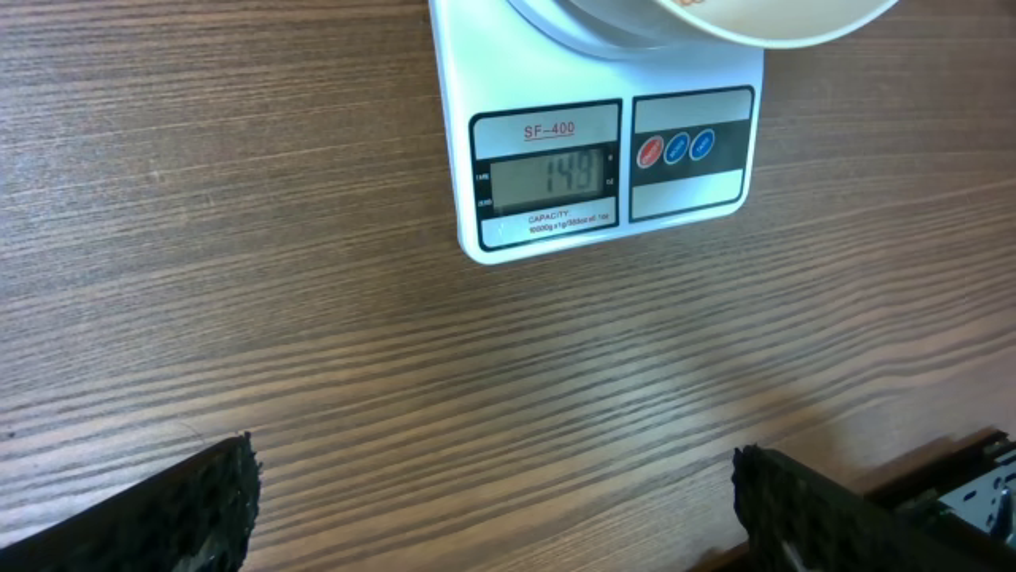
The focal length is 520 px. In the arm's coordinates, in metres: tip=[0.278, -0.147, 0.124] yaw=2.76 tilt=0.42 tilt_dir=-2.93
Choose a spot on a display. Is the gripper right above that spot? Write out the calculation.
Display: pixel (562, 175)
Going straight down, the gripper lands at: (395, 297)
Gap right in the image ≈ 0.068 m
Gap up in the image ≈ 0.051 m
Image right, in the arm's axes = (cos(yaw), sin(yaw)) = (cos(2.76), sin(2.76)) = (-0.928, 0.372)
Image up, in the arm's axes = (-sin(yaw), cos(yaw)) = (-0.372, -0.928)
Move = gap right × image right + gap up × image up = 0.068 × (-0.928, 0.372) + 0.051 × (-0.372, -0.928) = (-0.082, -0.022) m
Target = tip + move = (0.278, -0.147) + (-0.082, -0.022) = (0.196, -0.169) m
Distance to move = √((-0.082)² + (-0.022)²) = 0.085 m
Lined up (within 0.02 m)? 0.085 ≥ 0.02, so no
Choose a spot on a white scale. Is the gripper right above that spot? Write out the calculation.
White scale: pixel (600, 119)
Going straight down, the gripper lands at: (395, 297)
Gap right in the image ≈ 0.083 m
Gap up in the image ≈ 0.074 m
Image right, in the arm's axes = (cos(yaw), sin(yaw)) = (cos(2.76), sin(2.76)) = (-0.928, 0.372)
Image up, in the arm's axes = (-sin(yaw), cos(yaw)) = (-0.372, -0.928)
Move = gap right × image right + gap up × image up = 0.083 × (-0.928, 0.372) + 0.074 × (-0.372, -0.928) = (-0.105, -0.038) m
Target = tip + move = (0.278, -0.147) + (-0.105, -0.038) = (0.173, -0.185) m
Distance to move = √((-0.105)² + (-0.038)²) = 0.112 m
Lined up (within 0.02 m)? 0.112 ≥ 0.02, so no
